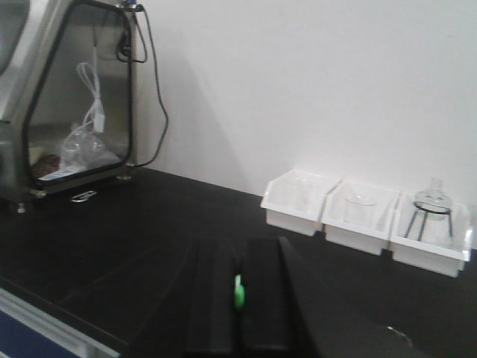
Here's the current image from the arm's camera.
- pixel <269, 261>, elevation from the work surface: 35.1 centimetres
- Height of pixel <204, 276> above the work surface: 35.0 centimetres
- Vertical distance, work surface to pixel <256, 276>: 35.1 centimetres
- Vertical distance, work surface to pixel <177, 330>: 34.9 centimetres
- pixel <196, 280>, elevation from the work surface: 35.0 centimetres
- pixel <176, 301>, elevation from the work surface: 34.8 centimetres
